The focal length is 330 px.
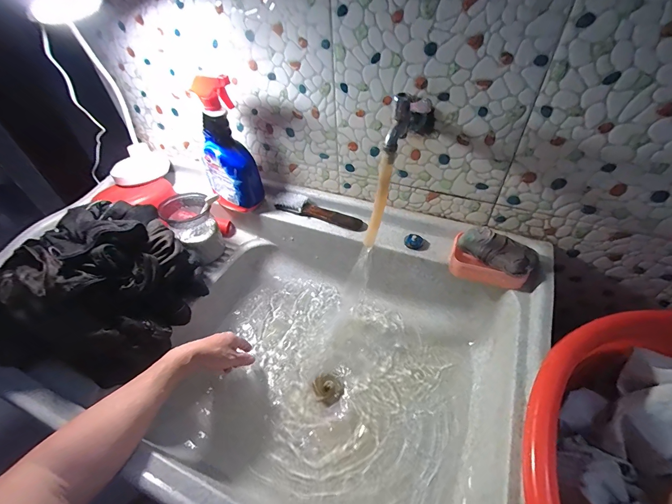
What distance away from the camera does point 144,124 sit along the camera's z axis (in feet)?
2.715

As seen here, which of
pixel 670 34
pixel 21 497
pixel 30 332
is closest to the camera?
pixel 21 497

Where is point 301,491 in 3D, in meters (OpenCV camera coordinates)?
(-0.055, 0.381, 0.519)

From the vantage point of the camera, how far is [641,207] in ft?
1.577

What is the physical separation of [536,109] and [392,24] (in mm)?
228

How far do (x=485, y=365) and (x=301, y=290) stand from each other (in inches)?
16.54

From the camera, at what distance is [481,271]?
1.778 ft

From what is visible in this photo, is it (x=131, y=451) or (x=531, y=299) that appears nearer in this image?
(x=131, y=451)

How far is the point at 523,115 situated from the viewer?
18.03 inches

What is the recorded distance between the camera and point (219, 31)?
54.8cm

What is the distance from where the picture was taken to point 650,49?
36.2cm

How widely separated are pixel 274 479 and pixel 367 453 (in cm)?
15.8

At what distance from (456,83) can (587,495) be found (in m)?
0.543

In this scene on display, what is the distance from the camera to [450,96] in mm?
477

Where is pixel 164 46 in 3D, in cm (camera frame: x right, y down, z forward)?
(-31.7, -38.1, 60.4)

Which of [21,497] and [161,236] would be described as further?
[161,236]

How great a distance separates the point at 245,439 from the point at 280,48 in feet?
2.158

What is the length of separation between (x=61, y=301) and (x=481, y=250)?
25.12 inches

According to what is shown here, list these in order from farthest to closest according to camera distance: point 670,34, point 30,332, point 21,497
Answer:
1. point 30,332
2. point 670,34
3. point 21,497

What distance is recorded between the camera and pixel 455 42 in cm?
42.9

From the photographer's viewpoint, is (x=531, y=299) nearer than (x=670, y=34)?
No

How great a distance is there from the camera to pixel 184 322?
60.3 cm

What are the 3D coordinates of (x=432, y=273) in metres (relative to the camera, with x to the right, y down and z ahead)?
(0.188, 0.041, 0.631)
